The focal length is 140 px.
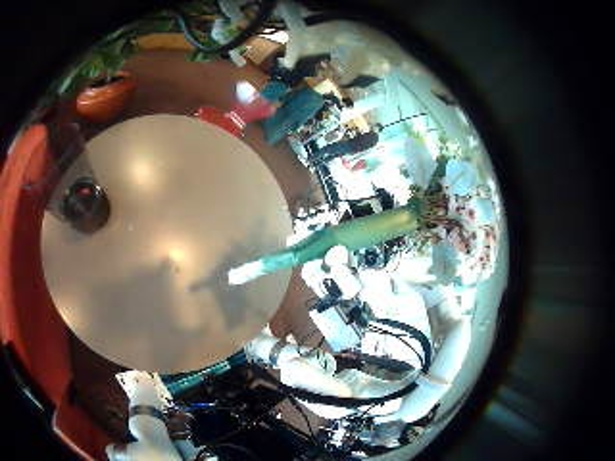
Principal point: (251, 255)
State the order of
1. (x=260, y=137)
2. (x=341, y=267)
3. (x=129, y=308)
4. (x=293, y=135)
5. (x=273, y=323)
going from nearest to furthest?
(x=341, y=267) < (x=129, y=308) < (x=273, y=323) < (x=260, y=137) < (x=293, y=135)

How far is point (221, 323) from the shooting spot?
0.396 meters

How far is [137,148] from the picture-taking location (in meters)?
0.299

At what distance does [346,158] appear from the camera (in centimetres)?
221.9

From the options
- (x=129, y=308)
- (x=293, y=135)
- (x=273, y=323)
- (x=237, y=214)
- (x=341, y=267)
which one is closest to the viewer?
(x=341, y=267)

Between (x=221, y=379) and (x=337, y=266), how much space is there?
0.569 meters

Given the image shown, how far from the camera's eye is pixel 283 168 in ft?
6.903

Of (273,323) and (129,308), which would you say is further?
(273,323)

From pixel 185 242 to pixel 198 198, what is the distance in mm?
145

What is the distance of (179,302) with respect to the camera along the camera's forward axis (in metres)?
0.341

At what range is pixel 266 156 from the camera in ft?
6.205

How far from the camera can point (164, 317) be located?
312 millimetres

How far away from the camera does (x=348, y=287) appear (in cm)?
12.3

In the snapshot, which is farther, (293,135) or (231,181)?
(293,135)

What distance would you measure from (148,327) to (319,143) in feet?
14.862

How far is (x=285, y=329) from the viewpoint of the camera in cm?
157.0

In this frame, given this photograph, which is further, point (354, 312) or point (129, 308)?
point (129, 308)

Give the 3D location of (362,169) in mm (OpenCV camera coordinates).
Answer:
(2327, -1794, 2216)

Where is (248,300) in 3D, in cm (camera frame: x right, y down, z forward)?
(-0.6, 14.7, 45.7)

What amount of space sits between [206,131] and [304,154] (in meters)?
3.282

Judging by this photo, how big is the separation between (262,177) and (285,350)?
0.667 meters

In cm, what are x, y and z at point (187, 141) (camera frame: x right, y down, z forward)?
(-22.5, -40.9, 39.8)

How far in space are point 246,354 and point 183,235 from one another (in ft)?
1.593
